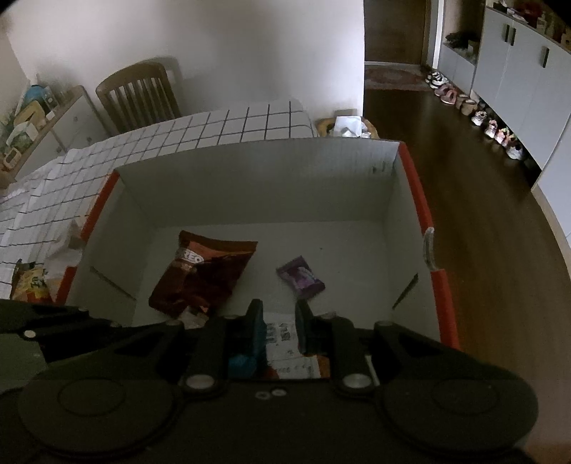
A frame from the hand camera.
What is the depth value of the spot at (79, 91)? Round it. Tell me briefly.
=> The spot at (79, 91) lies at roughly 33 in from the camera.
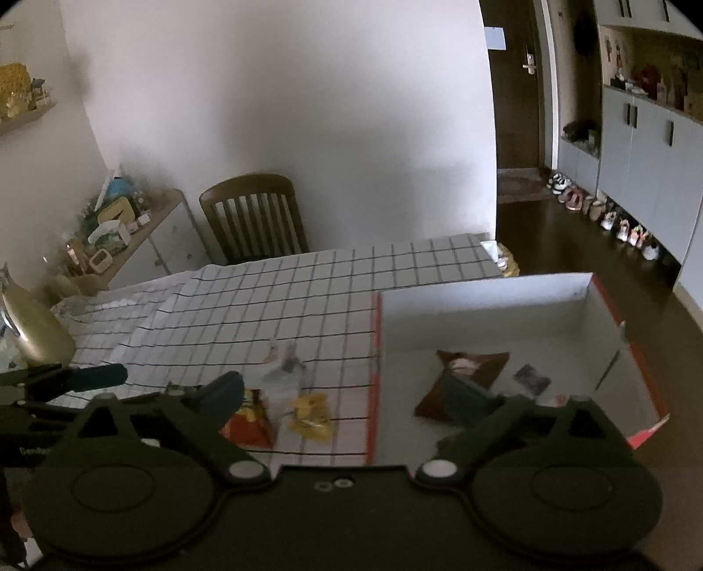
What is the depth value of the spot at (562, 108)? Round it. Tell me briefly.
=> The spot at (562, 108) lies at roughly 76 in from the camera.
